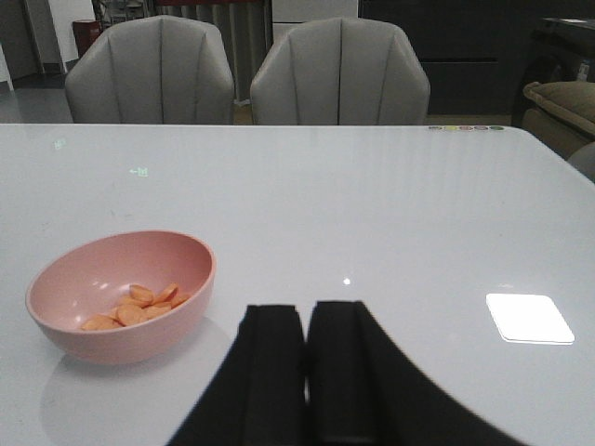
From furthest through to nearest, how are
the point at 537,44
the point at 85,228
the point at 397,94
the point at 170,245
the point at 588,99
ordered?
the point at 537,44 → the point at 588,99 → the point at 397,94 → the point at 85,228 → the point at 170,245

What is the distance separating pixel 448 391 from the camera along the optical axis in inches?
12.52

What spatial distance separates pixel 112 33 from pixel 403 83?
83.3 centimetres

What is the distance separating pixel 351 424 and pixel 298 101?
125.9 centimetres

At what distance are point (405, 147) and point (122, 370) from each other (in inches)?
23.17

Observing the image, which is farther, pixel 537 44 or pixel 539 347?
pixel 537 44

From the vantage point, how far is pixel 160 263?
39.9 centimetres

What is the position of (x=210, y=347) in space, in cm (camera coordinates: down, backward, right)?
(10.4, -35.6, -6.5)

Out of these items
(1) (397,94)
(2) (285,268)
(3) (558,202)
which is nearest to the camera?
(2) (285,268)

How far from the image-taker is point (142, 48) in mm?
1342

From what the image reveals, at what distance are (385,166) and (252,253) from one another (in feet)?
1.003

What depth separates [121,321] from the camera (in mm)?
365

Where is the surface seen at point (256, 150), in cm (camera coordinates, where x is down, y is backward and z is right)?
(-10.3, -77.2, -6.5)

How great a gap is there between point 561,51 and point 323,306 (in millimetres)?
2004

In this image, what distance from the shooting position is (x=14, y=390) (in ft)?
1.053

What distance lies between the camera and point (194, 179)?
0.662 metres

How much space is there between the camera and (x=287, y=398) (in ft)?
0.267

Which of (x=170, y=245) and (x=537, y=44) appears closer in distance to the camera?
(x=170, y=245)

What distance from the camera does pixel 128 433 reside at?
289 millimetres

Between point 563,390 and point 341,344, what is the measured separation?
0.294 meters

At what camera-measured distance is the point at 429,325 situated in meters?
0.376

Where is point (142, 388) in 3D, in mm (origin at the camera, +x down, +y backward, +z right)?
(123, -320, -106)

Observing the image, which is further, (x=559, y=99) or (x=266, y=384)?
(x=559, y=99)
